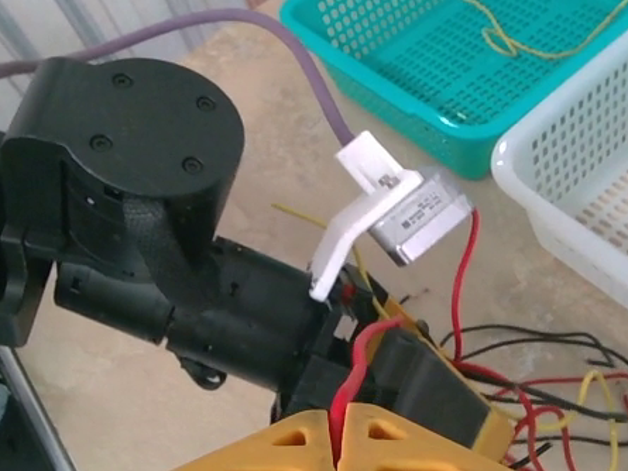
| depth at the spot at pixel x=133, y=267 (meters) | 0.20 |
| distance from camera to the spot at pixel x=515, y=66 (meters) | 0.56 |
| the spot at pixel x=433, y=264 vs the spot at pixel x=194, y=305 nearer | spot at pixel x=194, y=305 |
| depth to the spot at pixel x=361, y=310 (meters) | 0.25 |
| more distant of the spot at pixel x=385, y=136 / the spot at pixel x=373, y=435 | spot at pixel x=385, y=136 |
